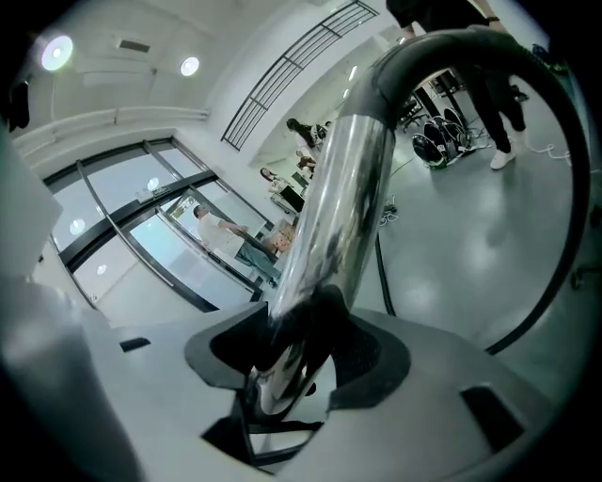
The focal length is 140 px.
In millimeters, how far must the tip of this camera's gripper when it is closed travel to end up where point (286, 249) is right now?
3243

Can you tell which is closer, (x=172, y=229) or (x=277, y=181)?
(x=172, y=229)

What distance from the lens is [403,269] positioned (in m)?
0.833

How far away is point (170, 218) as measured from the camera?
2029 millimetres

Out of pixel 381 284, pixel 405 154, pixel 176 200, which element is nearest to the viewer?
pixel 381 284

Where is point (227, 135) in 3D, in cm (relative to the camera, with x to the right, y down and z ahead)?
(-239.0, -342.8, 394.9)

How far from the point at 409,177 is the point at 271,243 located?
2942 millimetres

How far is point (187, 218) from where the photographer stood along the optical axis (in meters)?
2.285

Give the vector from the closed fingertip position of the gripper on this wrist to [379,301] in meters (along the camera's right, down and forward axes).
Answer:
(0.559, 0.391, 0.721)

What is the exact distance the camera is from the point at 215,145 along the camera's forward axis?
3650 millimetres

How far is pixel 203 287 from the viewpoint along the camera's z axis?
1.921 meters

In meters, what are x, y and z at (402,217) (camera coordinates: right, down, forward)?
(0.973, -0.166, 1.141)

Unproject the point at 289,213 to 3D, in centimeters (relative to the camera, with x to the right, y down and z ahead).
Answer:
(-25.5, -70.0, 435.3)

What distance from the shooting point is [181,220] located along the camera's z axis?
2.172 m

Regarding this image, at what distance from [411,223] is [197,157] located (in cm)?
484.5

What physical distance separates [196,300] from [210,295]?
0.812 feet

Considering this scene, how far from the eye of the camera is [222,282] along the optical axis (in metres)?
2.197

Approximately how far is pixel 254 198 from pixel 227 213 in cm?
93.9

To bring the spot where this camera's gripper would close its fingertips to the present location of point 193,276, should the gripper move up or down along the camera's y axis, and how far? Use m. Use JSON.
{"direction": "down", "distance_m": 0.583}

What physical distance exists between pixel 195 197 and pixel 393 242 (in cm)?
352.4

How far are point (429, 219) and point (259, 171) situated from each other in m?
4.881

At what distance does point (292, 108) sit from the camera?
3303mm

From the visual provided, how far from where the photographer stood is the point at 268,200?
13.199 feet

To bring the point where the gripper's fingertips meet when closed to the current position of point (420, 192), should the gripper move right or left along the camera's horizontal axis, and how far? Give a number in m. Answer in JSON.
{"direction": "right", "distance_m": 1.215}

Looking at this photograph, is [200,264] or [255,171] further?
[255,171]

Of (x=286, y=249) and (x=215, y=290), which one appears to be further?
(x=286, y=249)

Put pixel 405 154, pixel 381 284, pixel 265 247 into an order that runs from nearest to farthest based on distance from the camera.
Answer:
pixel 381 284 < pixel 405 154 < pixel 265 247
